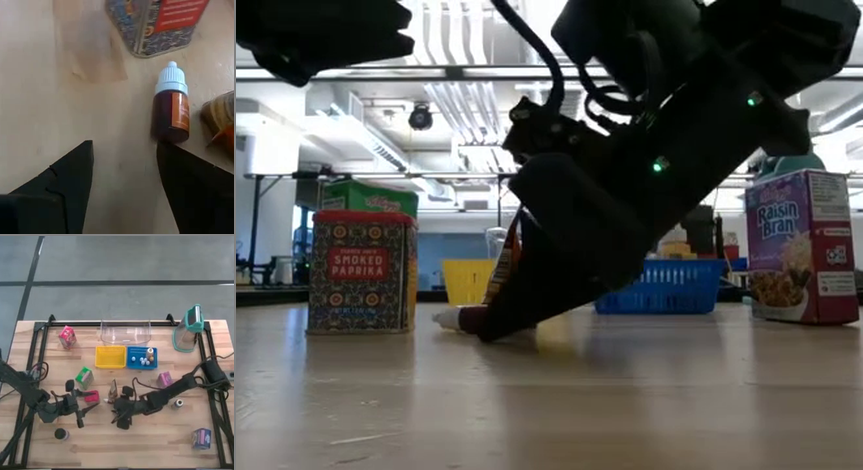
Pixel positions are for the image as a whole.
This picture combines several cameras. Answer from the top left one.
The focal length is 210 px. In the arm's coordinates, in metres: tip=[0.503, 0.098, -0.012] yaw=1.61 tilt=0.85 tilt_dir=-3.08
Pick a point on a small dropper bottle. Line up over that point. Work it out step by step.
Small dropper bottle: pixel (171, 103)
Where the gripper would land: (130, 152)
Gap right in the image ≈ 0.019 m
Gap up in the image ≈ 0.017 m
Image right, in the arm's axes = (cos(yaw), sin(yaw)) = (cos(1.61), sin(1.61)) = (-0.039, 0.999)
Image up, in the arm's axes = (-sin(yaw), cos(yaw)) = (-0.999, -0.039)
Move = gap right × image right + gap up × image up = 0.019 × (-0.039, 0.999) + 0.017 × (-0.999, -0.039) = (-0.018, 0.018) m
Target = tip + move = (0.503, 0.098) + (-0.018, 0.018) = (0.485, 0.116) m
Length of the move = √((-0.018)² + 0.018²) = 0.025 m
Lined up before moving (within 0.02 m)? 0.025 ≥ 0.02, so no
